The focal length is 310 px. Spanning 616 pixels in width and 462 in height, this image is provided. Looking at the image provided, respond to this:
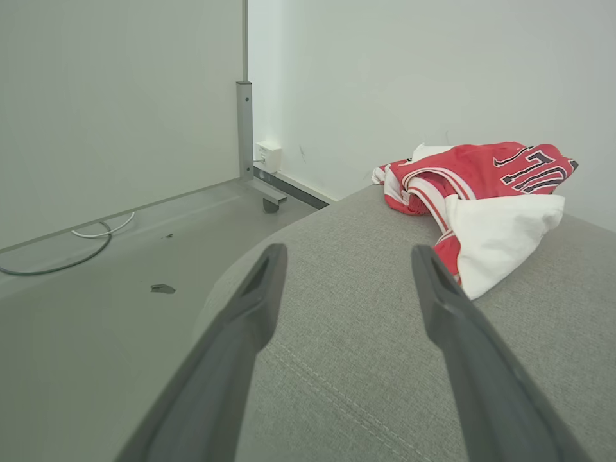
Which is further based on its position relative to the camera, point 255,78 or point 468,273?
point 255,78

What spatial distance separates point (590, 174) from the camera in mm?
573

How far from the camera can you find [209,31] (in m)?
0.848

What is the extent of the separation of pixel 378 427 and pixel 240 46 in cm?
101.2

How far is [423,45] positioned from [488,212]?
1.978 ft

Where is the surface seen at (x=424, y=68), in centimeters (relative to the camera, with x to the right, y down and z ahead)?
(28.0, -39.0, 73.3)

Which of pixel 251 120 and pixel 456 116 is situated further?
pixel 251 120

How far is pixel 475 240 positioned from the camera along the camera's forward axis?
282 millimetres

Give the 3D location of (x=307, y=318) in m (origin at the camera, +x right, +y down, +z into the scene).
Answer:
(0.000, 0.078, 0.276)

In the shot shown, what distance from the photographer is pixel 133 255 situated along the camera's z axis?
84.2cm

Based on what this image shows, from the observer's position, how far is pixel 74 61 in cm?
67.5

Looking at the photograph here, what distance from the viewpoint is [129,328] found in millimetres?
639

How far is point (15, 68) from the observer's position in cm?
61.4

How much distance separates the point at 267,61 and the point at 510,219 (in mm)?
1005

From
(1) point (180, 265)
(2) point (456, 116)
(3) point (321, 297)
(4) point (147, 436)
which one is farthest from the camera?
(1) point (180, 265)

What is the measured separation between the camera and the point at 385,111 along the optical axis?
835mm

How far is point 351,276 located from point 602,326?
23.3cm

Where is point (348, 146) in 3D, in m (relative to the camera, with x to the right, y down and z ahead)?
(0.126, -0.257, 0.949)

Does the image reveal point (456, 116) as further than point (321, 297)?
Yes

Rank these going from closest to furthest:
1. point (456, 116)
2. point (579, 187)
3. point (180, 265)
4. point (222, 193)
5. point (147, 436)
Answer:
1. point (147, 436)
2. point (579, 187)
3. point (456, 116)
4. point (180, 265)
5. point (222, 193)

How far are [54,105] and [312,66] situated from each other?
2.121 feet

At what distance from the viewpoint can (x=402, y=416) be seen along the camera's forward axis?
208 millimetres

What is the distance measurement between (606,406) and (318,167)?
948mm
